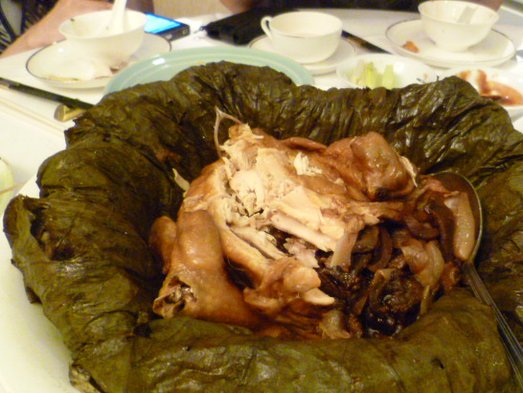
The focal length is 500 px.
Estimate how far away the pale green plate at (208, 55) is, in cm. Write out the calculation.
Opposite edges: (106, 85), (312, 76)
Actual span ~ 23.3 cm
Span in the image = sqrt((312 - 106)**2 + (85 - 76)**2) = 206 px
Distance from the camera = focal length * actual span / span in the image = 500 * 23.3 / 206 = 56.6 cm
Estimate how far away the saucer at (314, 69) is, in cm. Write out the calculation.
Opposite edges: (249, 47), (356, 49)
Actual span ~ 14.6 cm
Span in the image = sqrt((356 - 249)**2 + (49 - 47)**2) = 107 px
Distance from the camera = focal length * actual span / span in the image = 500 * 14.6 / 107 = 68.2 cm
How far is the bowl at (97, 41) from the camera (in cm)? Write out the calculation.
Opposite edges: (59, 31), (144, 31)
Actual span ~ 11.0 cm
Span in the image = 144 - 59 = 85 px
Distance from the camera = focal length * actual span / span in the image = 500 * 11.0 / 85 = 64.7 cm
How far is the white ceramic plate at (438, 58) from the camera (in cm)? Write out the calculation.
Opposite edges: (385, 35), (515, 53)
Actual span ~ 18.9 cm
Span in the image = sqrt((515 - 385)**2 + (53 - 35)**2) = 131 px
Distance from the camera = focal length * actual span / span in the image = 500 * 18.9 / 131 = 72.1 cm
